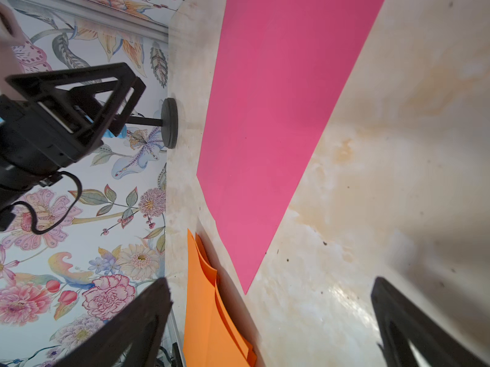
[request] From the hand camera, give the pink sheet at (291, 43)'s vertical offset from the gripper centerline. A rough figure will do.
[reply] 102 mm up.
